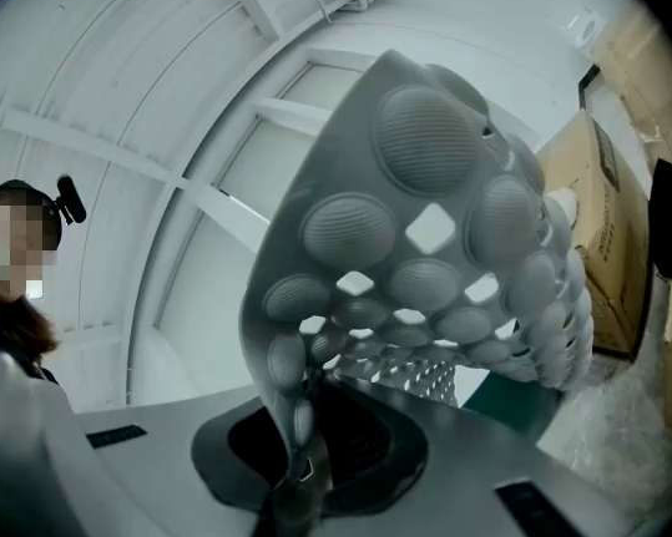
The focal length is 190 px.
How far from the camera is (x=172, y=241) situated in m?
1.407

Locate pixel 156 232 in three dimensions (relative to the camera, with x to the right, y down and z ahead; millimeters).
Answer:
(-1642, -368, 1305)

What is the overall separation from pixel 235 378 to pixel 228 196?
63.82 inches

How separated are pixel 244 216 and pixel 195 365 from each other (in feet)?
5.156

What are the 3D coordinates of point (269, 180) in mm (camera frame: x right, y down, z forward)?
(-516, -718, 1395)

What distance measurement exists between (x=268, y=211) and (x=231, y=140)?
0.836 meters

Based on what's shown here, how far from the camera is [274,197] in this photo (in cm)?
137.2

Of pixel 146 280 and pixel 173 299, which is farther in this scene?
pixel 173 299

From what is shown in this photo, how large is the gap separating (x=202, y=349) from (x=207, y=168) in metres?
1.679

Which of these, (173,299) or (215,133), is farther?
(173,299)

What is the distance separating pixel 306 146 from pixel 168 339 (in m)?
2.401

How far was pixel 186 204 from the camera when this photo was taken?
1371mm

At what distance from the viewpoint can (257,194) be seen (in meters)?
1.405

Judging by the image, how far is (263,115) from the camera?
4.609ft

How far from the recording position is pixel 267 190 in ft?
4.566

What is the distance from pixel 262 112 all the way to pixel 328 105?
0.597 meters

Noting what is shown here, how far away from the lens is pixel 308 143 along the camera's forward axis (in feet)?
4.470

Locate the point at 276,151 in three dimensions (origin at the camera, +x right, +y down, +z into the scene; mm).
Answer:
(-480, -991, 1411)

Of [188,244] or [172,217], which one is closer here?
[172,217]

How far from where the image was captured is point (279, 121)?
1.392m

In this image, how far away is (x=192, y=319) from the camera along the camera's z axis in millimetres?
1492
